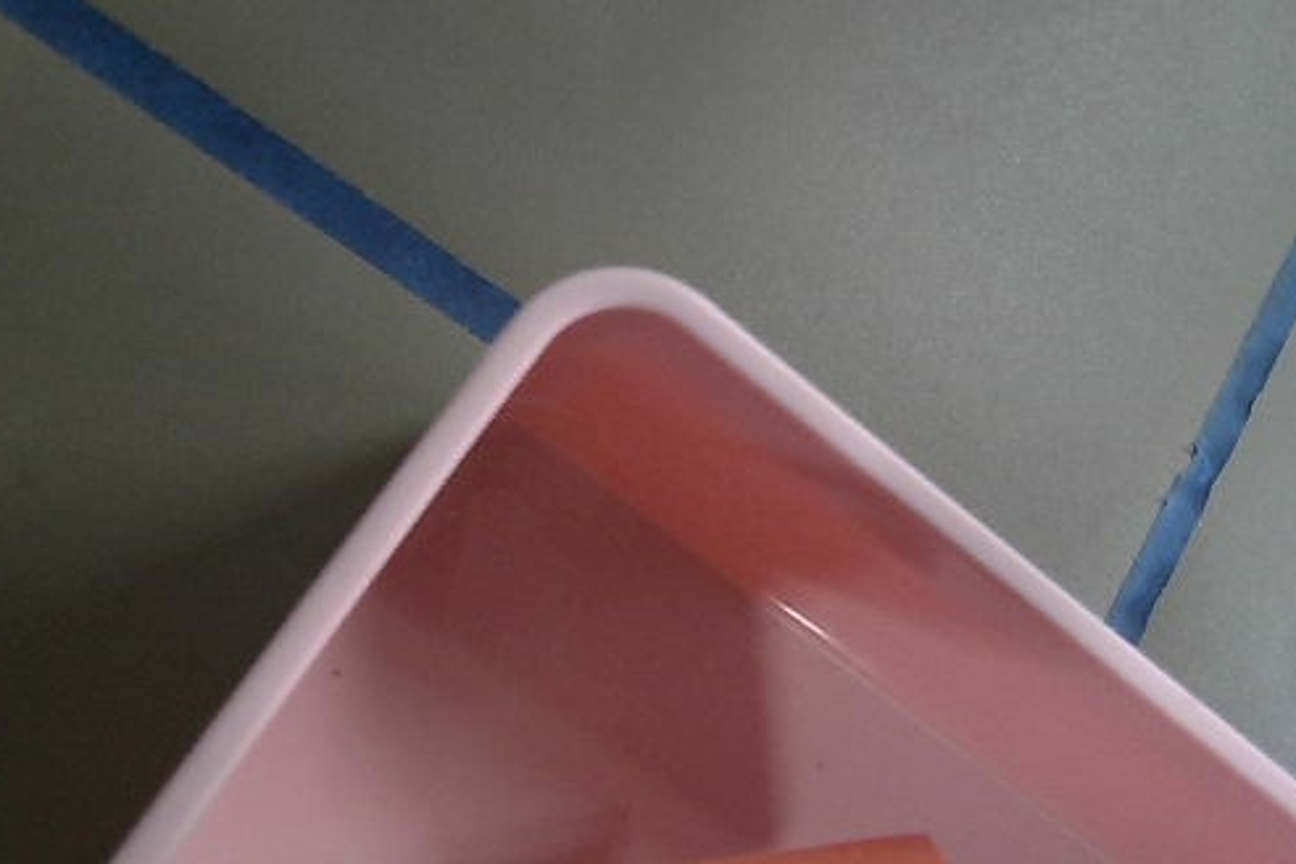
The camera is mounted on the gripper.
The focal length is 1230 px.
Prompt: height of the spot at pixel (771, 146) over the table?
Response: Its height is 0.0 cm.

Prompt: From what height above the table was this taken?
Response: The camera is at 22.6 cm.

